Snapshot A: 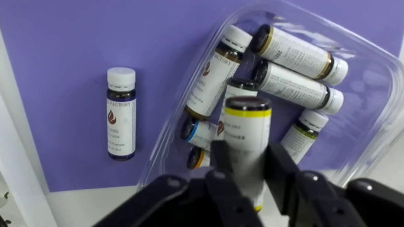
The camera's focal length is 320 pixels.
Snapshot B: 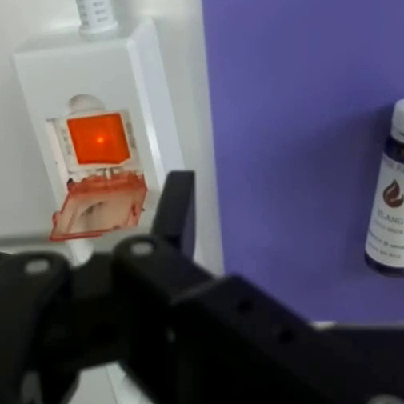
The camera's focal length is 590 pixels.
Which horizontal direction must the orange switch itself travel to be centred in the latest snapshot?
right
